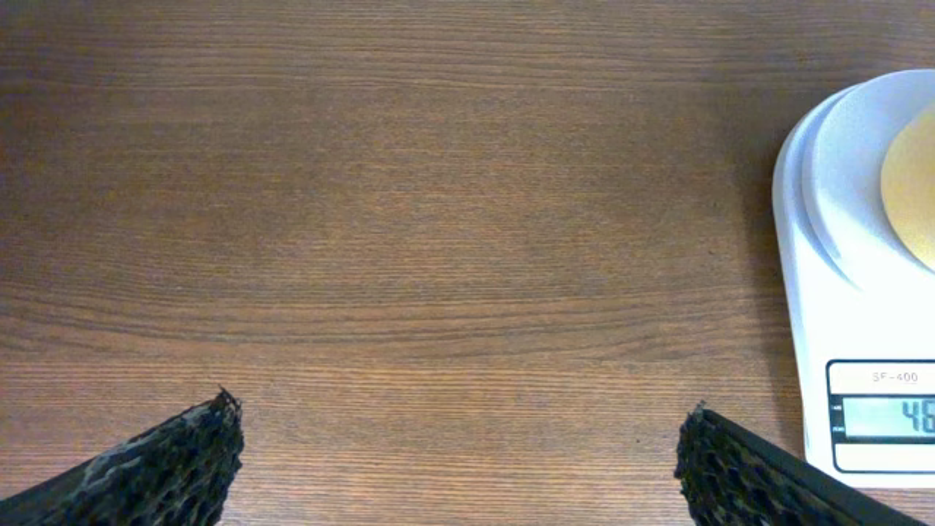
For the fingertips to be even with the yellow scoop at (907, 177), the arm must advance 13.9 cm.
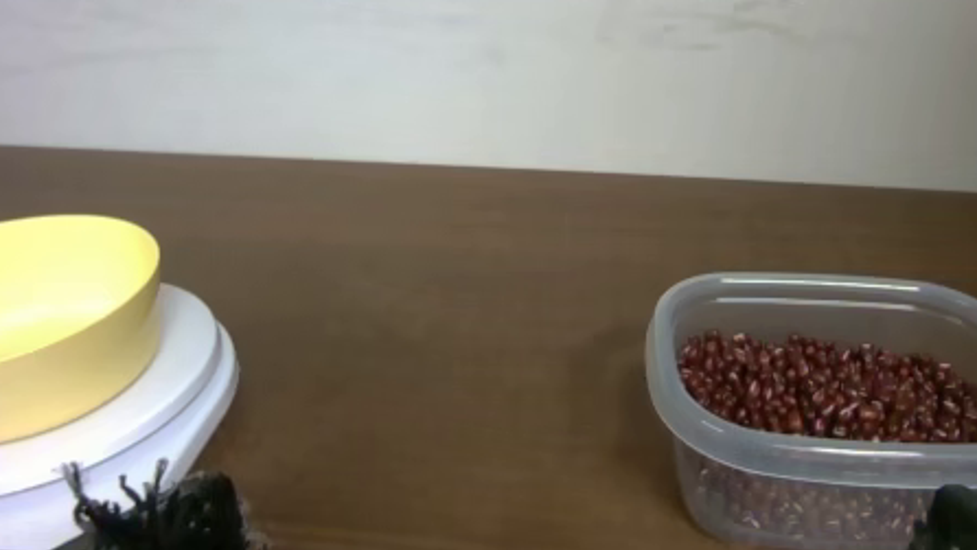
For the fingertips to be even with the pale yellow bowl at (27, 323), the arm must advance 21.6 cm.
